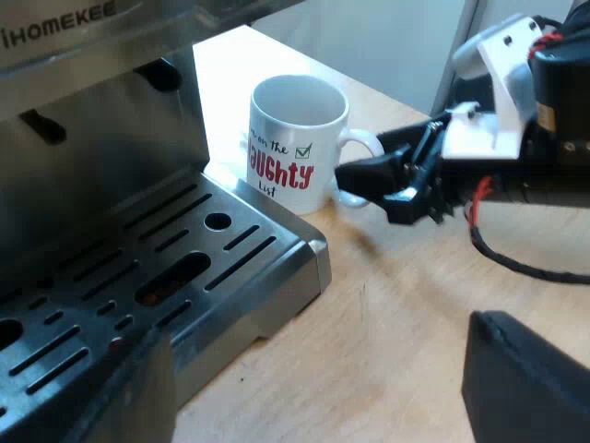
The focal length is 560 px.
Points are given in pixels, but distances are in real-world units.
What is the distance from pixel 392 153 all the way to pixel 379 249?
0.09 meters

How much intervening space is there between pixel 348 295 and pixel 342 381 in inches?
2.96

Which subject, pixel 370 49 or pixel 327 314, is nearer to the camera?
pixel 327 314

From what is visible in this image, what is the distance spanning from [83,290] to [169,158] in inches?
4.57

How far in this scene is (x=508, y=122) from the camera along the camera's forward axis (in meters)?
0.35

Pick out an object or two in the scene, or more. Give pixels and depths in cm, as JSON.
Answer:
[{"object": "drip tray", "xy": [277, 254], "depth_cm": 37.2}, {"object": "mug", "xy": [295, 138], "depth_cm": 42.5}, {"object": "espresso machine", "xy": [101, 138], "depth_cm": 34.5}, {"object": "table", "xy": [415, 323], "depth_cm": 41.9}]

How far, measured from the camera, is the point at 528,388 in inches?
3.60

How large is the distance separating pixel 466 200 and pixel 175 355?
0.729ft

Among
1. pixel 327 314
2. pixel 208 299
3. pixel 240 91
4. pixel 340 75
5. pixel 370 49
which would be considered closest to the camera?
pixel 208 299

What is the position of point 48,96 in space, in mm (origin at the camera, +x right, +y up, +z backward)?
(-80, 44, -178)

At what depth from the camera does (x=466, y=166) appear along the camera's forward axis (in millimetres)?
371

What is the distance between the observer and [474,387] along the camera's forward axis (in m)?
0.12

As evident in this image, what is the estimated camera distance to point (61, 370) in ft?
0.97

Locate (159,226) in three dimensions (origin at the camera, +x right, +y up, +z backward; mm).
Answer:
(-97, 6, -381)

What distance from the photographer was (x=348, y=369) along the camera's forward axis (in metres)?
0.38

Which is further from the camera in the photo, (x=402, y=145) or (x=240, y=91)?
(x=240, y=91)

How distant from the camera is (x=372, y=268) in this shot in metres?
0.45

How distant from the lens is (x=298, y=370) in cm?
37.8
